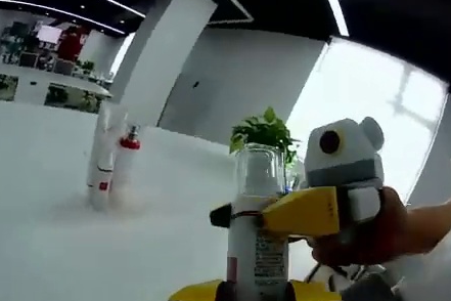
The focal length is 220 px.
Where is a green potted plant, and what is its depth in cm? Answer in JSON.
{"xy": [262, 133], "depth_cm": 112.9}
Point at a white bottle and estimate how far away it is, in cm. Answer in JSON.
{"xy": [257, 270], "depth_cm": 9.9}
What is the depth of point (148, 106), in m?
2.551
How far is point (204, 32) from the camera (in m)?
3.253
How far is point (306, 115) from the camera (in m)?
2.546
